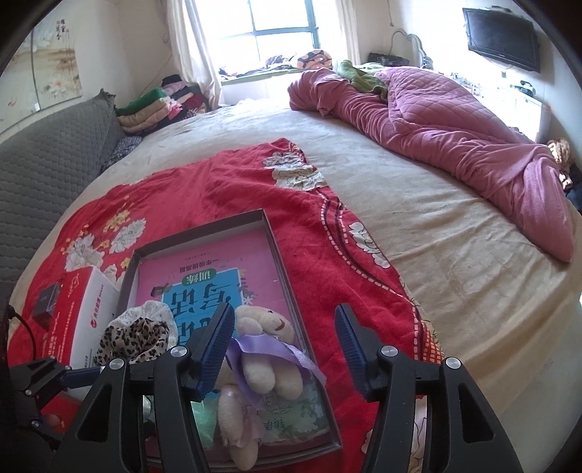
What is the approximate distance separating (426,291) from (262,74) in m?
2.933

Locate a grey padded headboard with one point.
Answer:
[47, 156]

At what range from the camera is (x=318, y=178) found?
1.382 feet

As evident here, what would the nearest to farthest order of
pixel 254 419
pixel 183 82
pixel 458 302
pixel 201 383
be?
pixel 201 383, pixel 254 419, pixel 458 302, pixel 183 82

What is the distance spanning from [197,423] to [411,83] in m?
0.983

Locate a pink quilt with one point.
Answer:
[455, 120]

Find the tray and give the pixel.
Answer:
(280, 270)

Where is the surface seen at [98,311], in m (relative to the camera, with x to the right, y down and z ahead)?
(-0.241, 0.080, 0.203)

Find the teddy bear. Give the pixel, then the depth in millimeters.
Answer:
[262,328], 163 millimeters

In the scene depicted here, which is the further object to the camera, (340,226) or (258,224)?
(258,224)

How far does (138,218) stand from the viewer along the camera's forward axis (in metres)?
0.446

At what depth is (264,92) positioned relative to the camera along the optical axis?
2270 millimetres

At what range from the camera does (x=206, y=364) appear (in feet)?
0.239

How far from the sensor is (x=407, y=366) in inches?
2.47

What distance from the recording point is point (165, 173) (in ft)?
1.894

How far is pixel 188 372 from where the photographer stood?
6.8cm

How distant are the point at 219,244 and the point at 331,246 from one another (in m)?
0.160

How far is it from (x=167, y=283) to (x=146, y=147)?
47.23 inches

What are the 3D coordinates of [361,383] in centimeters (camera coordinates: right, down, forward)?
(2.8, 5.0, 6.9)

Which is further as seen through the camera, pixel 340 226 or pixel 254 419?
pixel 340 226

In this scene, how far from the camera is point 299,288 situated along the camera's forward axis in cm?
25.3
